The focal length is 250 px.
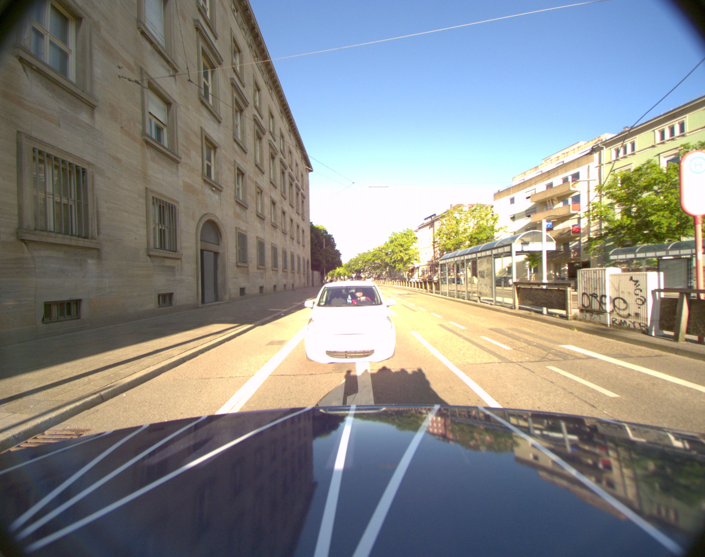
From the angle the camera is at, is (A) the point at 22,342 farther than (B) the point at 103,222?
No

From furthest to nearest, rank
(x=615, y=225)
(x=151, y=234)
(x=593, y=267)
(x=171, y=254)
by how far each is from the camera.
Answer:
1. (x=593, y=267)
2. (x=615, y=225)
3. (x=171, y=254)
4. (x=151, y=234)

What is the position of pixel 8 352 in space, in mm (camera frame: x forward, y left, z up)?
(5276, 7368, -1510)

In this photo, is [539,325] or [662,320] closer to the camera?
[662,320]

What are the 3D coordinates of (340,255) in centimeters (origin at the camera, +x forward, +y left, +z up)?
(6307, 335, 660)

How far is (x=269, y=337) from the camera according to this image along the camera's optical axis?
292 inches

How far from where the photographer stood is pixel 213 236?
44.2 feet

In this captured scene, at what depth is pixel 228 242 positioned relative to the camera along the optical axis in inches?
574

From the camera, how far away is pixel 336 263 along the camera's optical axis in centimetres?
6312

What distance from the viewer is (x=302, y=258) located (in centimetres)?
3516

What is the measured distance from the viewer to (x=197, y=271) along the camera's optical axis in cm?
1158

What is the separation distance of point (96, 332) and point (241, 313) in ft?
15.7

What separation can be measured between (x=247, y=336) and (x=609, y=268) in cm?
3752

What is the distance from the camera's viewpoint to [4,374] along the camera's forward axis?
422cm

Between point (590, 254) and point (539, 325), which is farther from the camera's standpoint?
point (590, 254)

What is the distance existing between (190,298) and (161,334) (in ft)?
14.8

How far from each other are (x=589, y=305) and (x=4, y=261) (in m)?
13.7

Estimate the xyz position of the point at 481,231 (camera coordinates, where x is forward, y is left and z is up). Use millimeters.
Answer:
(45088, -23290, 8975)

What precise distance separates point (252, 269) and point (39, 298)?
1213 centimetres

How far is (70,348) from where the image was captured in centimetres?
570

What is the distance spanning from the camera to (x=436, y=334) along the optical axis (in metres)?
6.92

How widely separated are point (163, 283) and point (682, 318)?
14.5 m

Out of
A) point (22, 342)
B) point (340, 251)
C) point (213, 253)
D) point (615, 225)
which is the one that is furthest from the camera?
point (340, 251)
